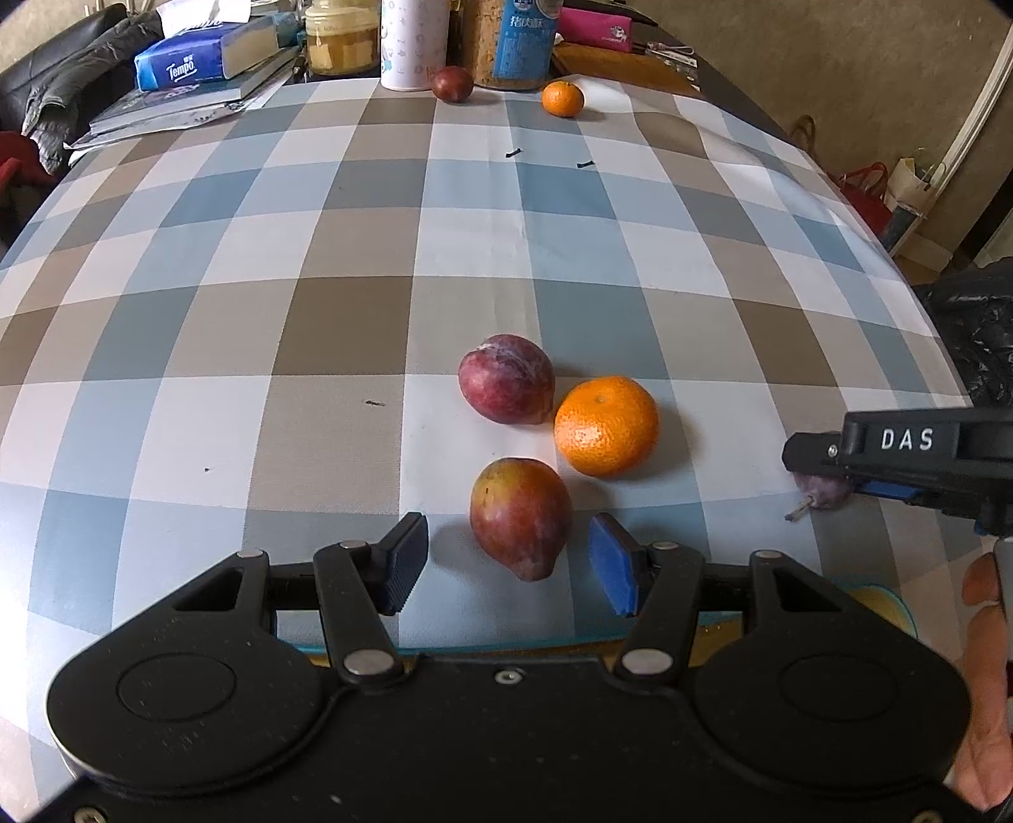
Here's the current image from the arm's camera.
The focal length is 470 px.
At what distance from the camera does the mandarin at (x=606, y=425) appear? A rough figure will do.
17 centimeters.
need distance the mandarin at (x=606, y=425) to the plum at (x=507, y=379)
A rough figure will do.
4 centimeters.
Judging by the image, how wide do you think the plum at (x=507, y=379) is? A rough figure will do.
4 centimeters.
